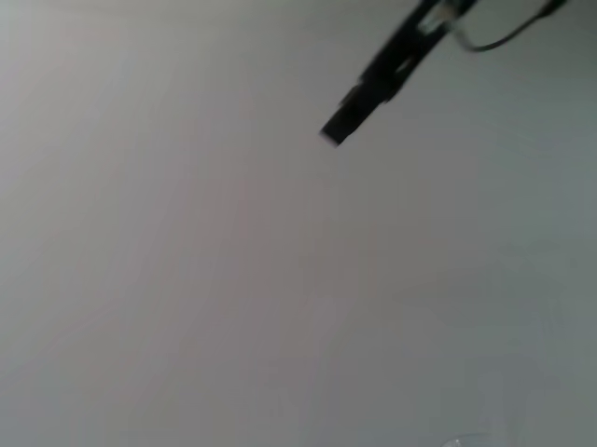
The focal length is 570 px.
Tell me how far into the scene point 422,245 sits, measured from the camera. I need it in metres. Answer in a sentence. Looking through the camera, point 422,245 is about 0.443 metres away.
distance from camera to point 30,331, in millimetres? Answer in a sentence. Seen from the camera, point 30,331 lies at a depth of 415 millimetres.
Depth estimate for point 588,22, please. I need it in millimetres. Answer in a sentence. From the lens, point 588,22 is about 488 millimetres away.
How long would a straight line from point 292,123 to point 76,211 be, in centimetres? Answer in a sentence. A string stretched from point 292,123 to point 76,211 would measure 18.2 centimetres.
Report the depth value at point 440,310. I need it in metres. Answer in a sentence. Point 440,310 is at a depth of 0.432 metres.
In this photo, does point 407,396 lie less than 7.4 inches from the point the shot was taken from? no
